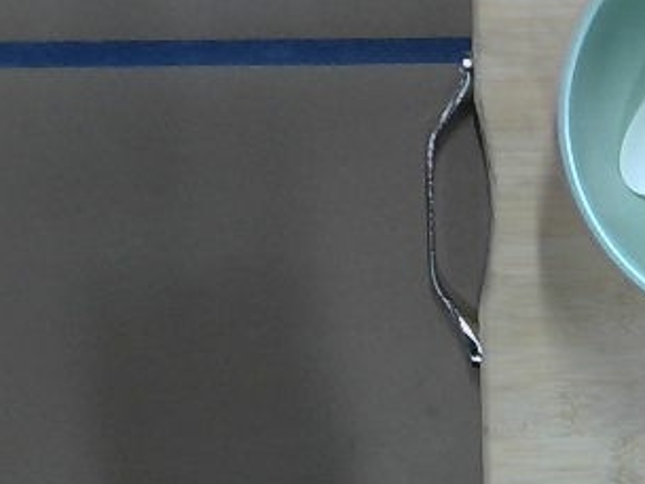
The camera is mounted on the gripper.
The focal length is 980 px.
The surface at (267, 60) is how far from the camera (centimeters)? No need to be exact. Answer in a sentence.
The surface at (267, 60) lies at roughly 37 cm from the camera.

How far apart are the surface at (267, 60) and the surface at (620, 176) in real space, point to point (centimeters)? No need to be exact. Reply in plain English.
Straight-line distance, the surface at (267, 60) to the surface at (620, 176): 14 cm.

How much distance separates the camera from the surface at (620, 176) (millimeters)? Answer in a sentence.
In this image, the depth of the surface at (620, 176) is roughly 321 mm.

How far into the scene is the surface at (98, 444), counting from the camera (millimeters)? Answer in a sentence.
The surface at (98, 444) lies at roughly 393 mm from the camera.

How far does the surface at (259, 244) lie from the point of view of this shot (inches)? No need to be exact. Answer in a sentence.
The distance from the camera to the surface at (259, 244) is 15 in.

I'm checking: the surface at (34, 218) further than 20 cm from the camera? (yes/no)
Yes.

